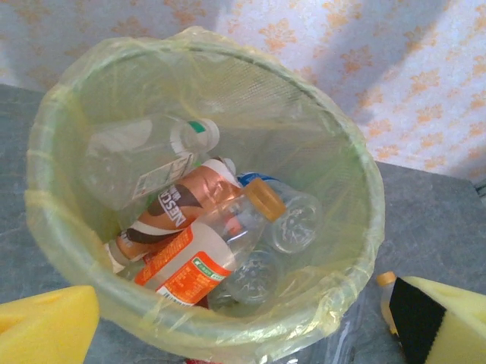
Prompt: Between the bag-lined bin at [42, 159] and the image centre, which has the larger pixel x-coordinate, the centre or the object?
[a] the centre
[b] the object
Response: a

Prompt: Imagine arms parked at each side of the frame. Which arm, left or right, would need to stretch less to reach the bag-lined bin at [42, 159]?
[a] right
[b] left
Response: b

